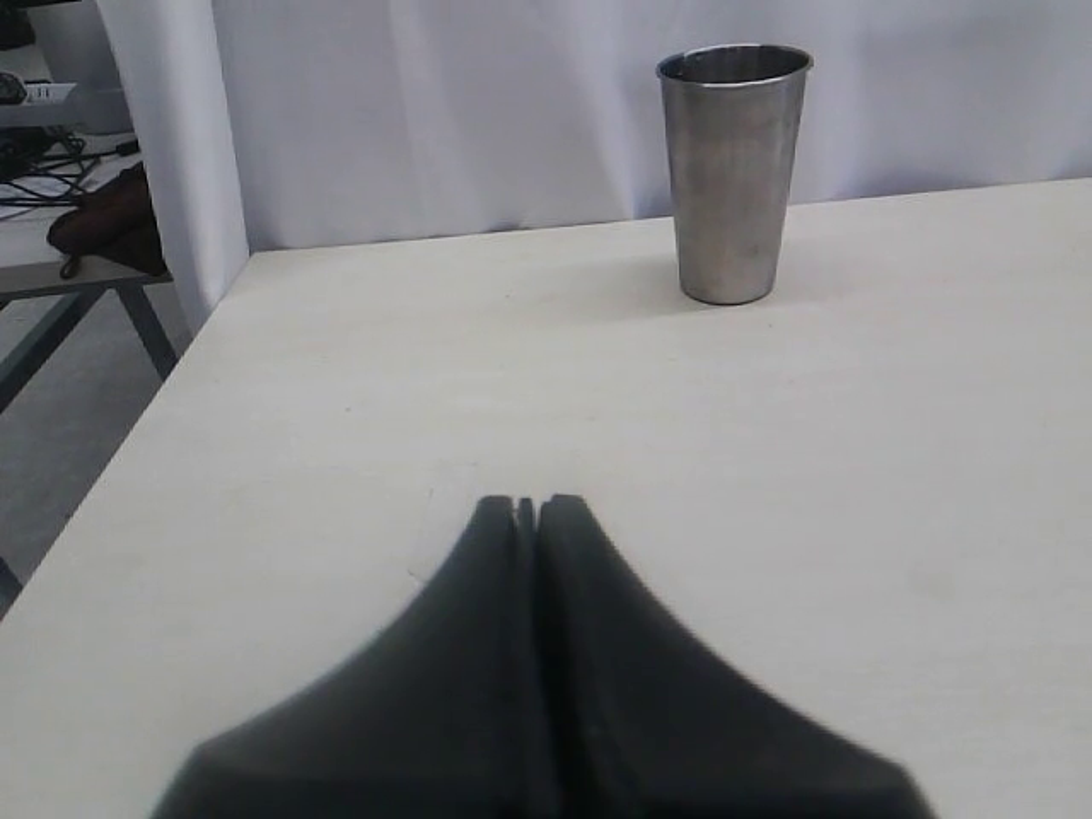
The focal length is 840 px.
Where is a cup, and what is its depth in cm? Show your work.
Pixel: (732, 171)
Opposite edges: (734, 45), (734, 304)
Size in the image = 304 - 45 = 259 px
True size: about 16.0 cm
Distance from the camera = focal length * true size / size in the image = 840 * 16.0 / 259 = 51.9 cm
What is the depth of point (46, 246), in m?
0.741
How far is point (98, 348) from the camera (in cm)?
202.2
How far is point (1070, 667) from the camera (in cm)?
30.5
